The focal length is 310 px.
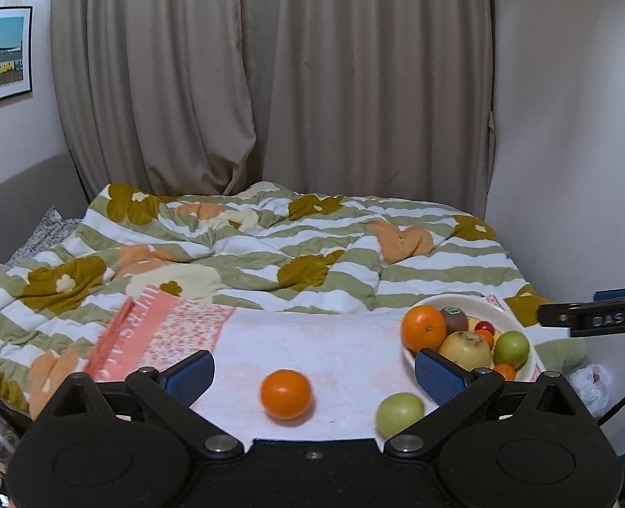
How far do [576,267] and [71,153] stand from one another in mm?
2270

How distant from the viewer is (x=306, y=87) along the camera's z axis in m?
1.28

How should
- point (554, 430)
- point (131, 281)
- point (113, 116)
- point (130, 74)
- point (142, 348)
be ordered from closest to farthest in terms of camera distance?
point (554, 430)
point (142, 348)
point (131, 281)
point (130, 74)
point (113, 116)

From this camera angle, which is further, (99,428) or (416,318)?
(416,318)

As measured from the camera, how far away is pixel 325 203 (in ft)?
4.38

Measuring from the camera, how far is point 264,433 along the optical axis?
0.30 m

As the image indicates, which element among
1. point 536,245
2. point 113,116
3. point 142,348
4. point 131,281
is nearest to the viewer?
point 142,348

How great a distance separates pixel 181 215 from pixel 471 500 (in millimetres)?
1183

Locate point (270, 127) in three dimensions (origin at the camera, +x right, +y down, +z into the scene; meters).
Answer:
(-0.191, -0.577, 1.346)

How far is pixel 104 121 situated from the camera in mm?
1232

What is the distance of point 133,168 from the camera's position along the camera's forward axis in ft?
4.50

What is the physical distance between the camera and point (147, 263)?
88.5cm

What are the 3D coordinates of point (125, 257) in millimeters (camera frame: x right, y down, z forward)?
(-614, 0, 903)

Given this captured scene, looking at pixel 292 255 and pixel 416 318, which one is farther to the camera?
pixel 292 255

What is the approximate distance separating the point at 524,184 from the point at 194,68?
4.707 feet

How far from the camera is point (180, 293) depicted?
0.79 m

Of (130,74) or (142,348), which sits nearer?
(142,348)

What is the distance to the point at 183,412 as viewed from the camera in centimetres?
7.0

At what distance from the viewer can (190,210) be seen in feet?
3.75

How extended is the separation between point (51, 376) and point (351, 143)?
4.801 ft

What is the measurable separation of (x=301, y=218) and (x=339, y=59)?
2.431 ft

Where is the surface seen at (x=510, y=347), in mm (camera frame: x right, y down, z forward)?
(258, 116, 339)

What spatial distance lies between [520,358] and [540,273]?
2.726 ft
